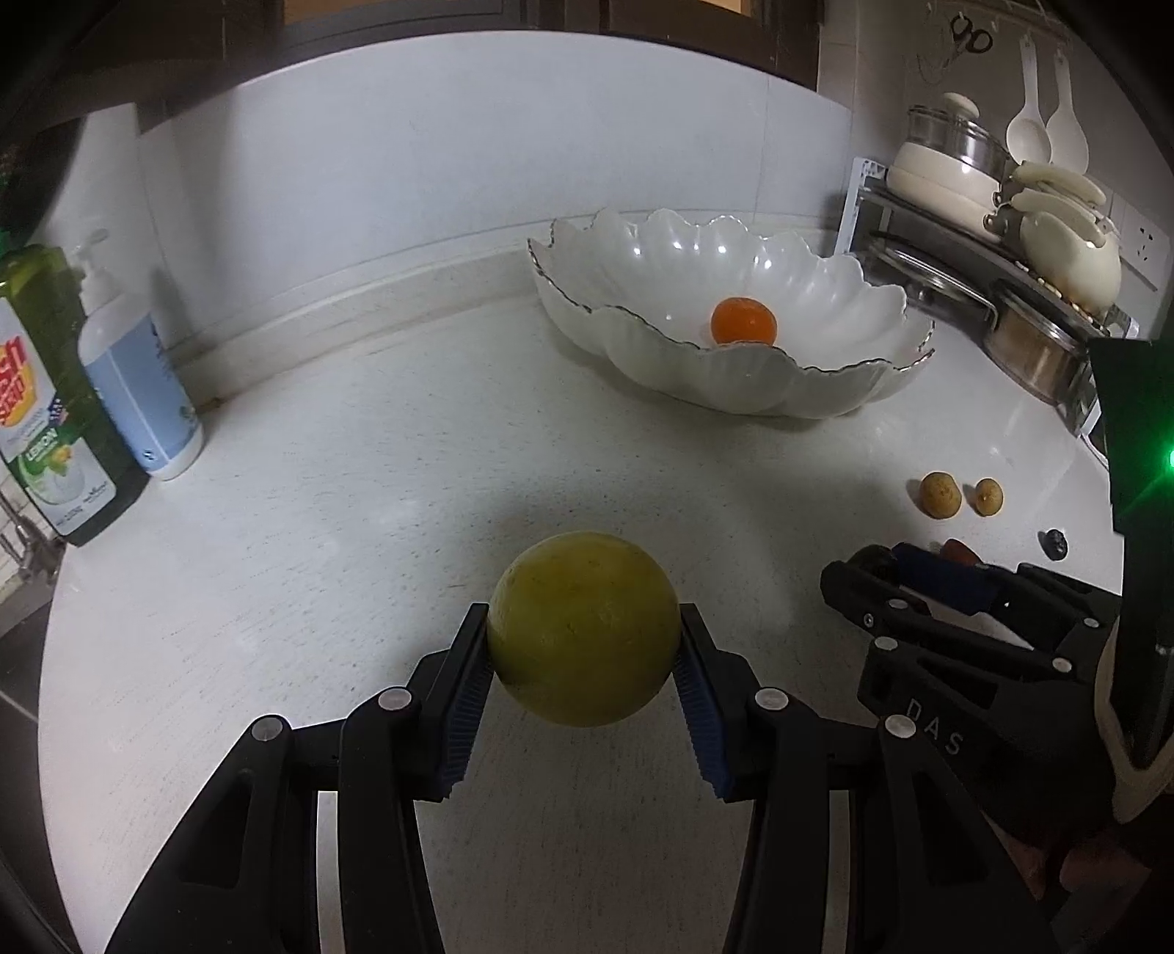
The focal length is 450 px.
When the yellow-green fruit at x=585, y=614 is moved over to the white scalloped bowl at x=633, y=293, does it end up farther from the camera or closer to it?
farther

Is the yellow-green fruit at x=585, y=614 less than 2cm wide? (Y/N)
N

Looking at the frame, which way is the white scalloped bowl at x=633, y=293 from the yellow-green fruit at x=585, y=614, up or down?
up

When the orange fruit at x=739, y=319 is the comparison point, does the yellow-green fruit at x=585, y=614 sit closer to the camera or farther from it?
closer

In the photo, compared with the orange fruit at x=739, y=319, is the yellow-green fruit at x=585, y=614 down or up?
down

